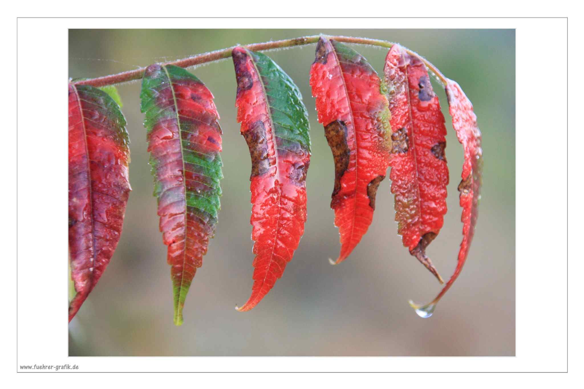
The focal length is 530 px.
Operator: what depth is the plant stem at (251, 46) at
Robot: Roughly 18.6 cm
